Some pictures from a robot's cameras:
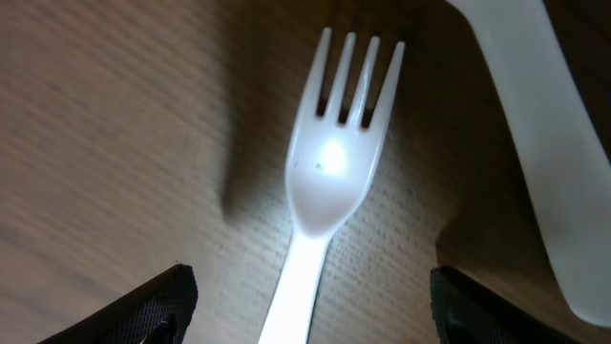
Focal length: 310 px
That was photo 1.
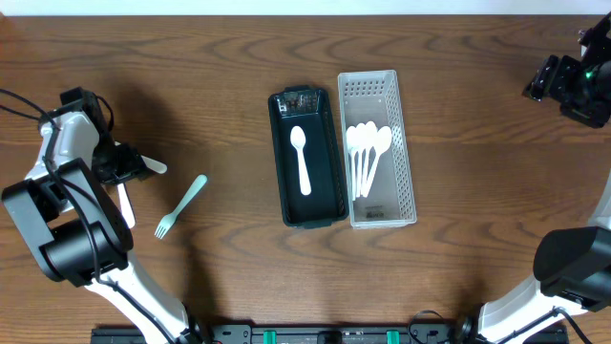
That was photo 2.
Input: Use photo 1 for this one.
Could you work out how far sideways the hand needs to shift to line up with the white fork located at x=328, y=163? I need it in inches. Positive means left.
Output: -0.3
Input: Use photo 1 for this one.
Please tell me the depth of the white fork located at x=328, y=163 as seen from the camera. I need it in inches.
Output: 3.7
